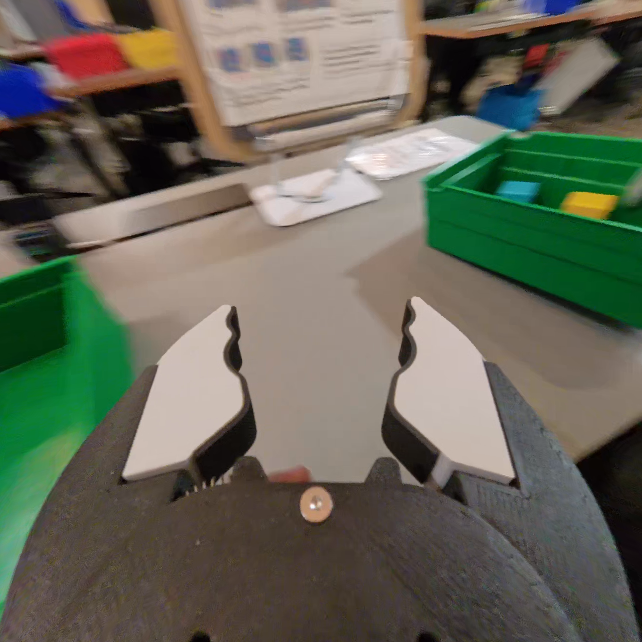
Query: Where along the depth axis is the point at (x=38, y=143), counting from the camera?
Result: 126.5 centimetres
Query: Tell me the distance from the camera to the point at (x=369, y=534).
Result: 4.6 centimetres
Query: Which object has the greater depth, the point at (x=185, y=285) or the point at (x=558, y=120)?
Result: the point at (x=558, y=120)
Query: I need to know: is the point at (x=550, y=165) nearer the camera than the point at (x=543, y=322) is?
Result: no
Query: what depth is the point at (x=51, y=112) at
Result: 116.1 centimetres
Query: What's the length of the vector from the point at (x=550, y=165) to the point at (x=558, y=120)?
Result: 332.7 centimetres
